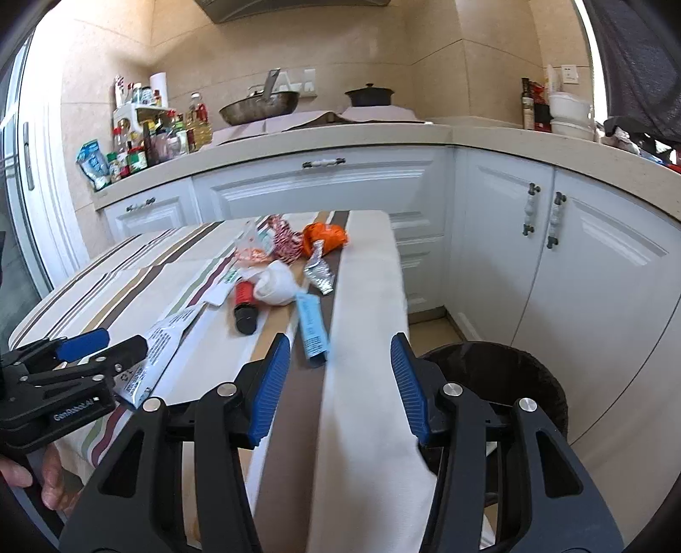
[INFO] depth to the surface at (303, 349): 19.8 centimetres
[INFO] the surface at (414, 259) camera distance: 89.4 centimetres
[INFO] d(the surface at (139, 348), the surface at (414, 259)): 85.9 centimetres
[INFO] distance camera to the surface at (193, 161): 60.9 centimetres
[INFO] direct distance the surface at (316, 441)–the surface at (190, 459): 8.2 centimetres
[INFO] the surface at (303, 349) → the surface at (296, 479) length: 10.4 centimetres
